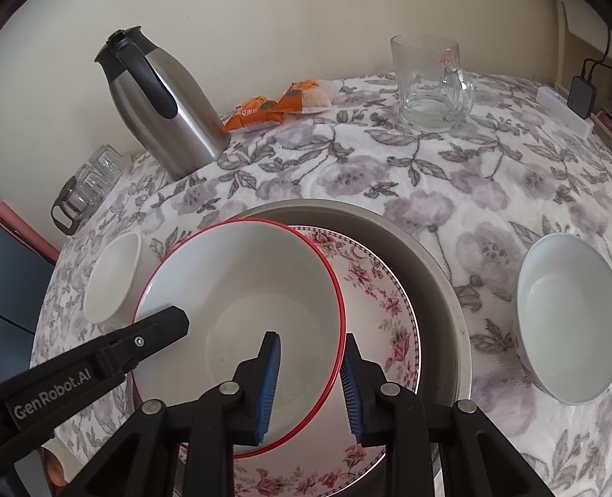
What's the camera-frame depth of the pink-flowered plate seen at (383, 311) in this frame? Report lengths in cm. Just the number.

14.4

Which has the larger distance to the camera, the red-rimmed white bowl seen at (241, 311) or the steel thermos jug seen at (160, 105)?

steel thermos jug

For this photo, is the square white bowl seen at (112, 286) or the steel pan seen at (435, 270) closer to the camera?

steel pan

